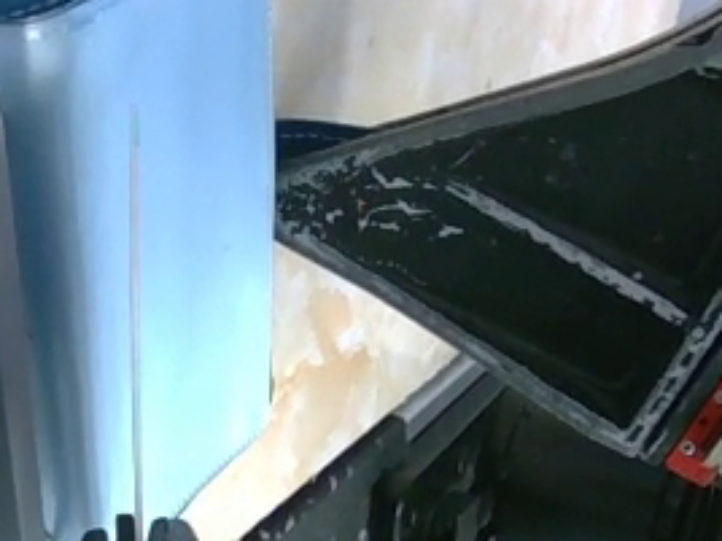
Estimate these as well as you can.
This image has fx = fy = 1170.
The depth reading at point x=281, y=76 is 23.5 cm.
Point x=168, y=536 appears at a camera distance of 12.9 cm.
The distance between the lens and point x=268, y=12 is 20.4 cm.
